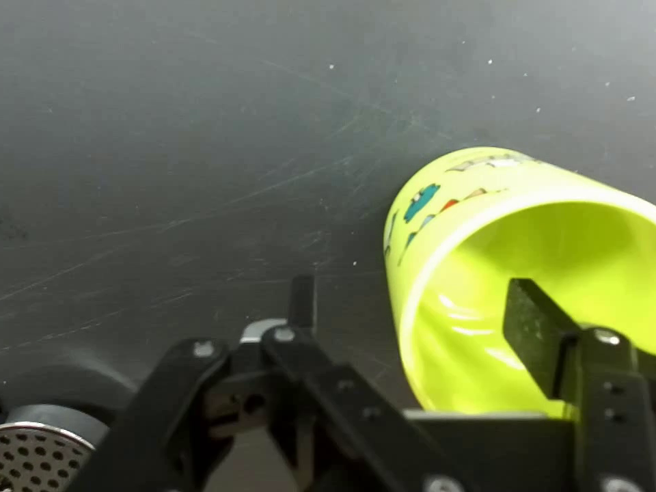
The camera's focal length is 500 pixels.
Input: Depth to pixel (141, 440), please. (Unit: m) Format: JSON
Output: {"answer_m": 0.086}
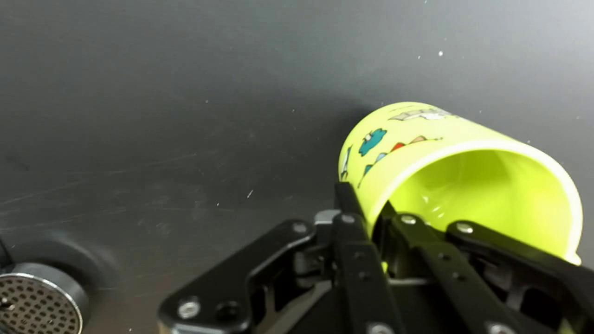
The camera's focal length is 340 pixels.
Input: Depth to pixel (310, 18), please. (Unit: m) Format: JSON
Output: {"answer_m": 0.228}
